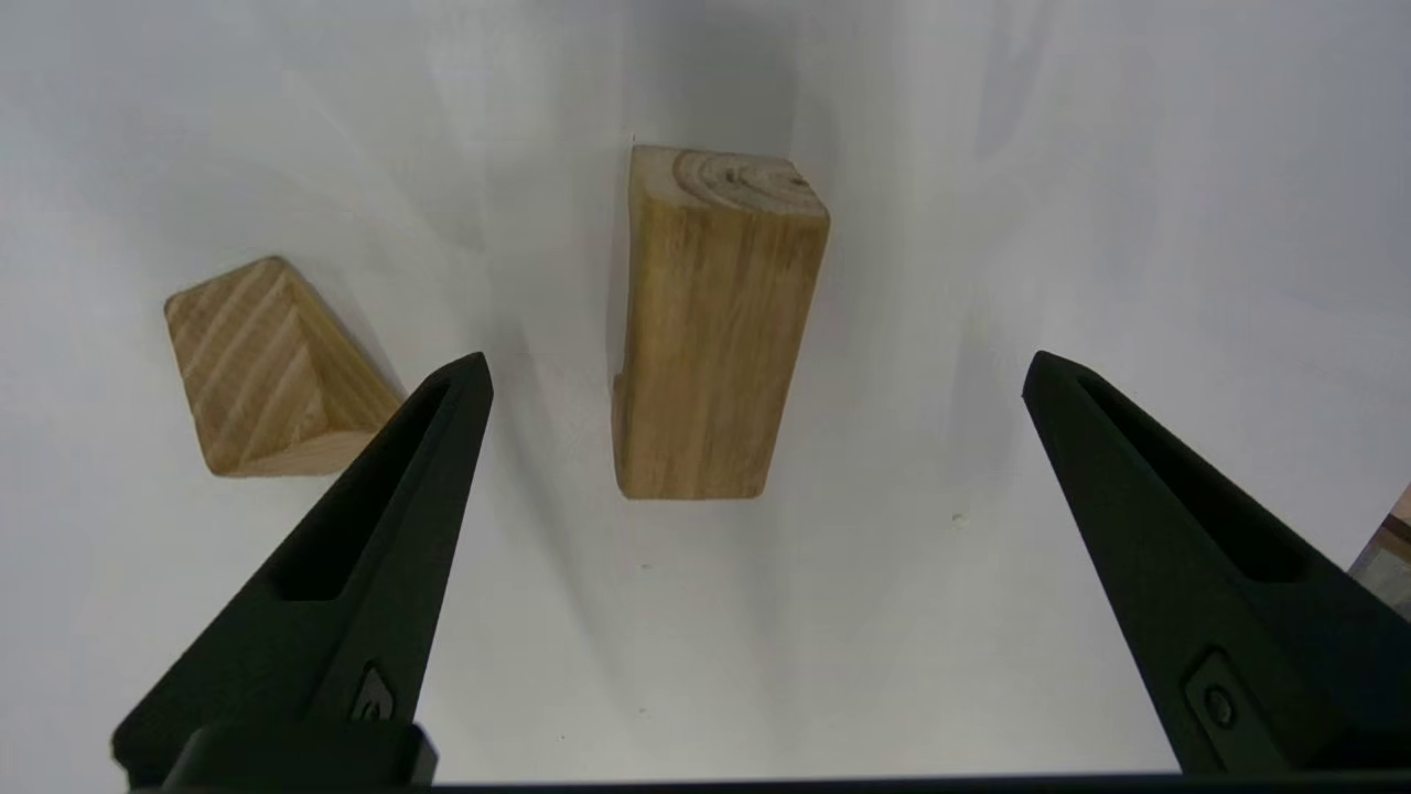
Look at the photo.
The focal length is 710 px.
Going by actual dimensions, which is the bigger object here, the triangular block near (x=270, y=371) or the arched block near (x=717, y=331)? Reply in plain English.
Of the triangular block near (x=270, y=371) and the arched block near (x=717, y=331), the bigger one in real life is the arched block.
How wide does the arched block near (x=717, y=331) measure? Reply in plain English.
The arched block near (x=717, y=331) has a width of 0.030 meters.
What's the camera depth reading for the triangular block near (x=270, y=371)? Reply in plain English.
The distance from the camera to the triangular block near (x=270, y=371) is 0.128 meters.
